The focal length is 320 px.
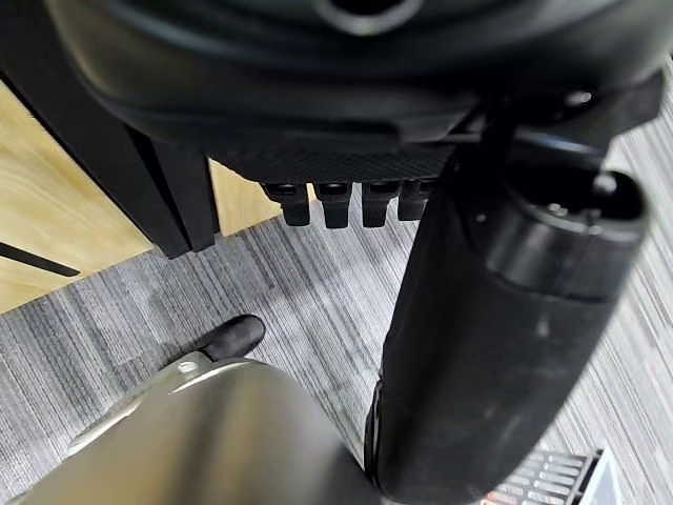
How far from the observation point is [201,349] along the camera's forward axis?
1.677ft

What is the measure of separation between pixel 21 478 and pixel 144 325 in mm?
296

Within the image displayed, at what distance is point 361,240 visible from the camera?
2.214ft

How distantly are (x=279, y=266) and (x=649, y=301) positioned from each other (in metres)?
1.073

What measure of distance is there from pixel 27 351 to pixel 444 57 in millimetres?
735

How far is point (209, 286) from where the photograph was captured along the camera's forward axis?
0.580 metres

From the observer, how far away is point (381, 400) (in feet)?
0.296

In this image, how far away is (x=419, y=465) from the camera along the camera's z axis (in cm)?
8.2

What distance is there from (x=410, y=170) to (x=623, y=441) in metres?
1.095

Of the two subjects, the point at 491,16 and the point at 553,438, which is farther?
the point at 553,438

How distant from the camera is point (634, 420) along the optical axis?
83.5 centimetres

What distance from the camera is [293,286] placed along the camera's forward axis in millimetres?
618

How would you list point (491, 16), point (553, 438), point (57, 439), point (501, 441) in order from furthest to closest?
point (553, 438), point (57, 439), point (501, 441), point (491, 16)

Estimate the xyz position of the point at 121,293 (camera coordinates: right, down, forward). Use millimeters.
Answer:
(-401, 47, 550)

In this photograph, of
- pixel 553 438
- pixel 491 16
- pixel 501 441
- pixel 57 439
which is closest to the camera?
pixel 491 16

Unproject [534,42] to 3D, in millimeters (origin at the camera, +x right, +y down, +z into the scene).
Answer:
(23, -28, 40)

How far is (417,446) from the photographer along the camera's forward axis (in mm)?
79

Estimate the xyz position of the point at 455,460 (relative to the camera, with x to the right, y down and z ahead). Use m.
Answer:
(0.024, 0.046, 0.076)

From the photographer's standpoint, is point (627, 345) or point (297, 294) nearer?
point (297, 294)

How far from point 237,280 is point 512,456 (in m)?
0.578

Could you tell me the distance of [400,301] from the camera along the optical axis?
0.075 metres

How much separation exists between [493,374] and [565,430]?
0.895 meters

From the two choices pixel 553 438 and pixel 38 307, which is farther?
pixel 553 438
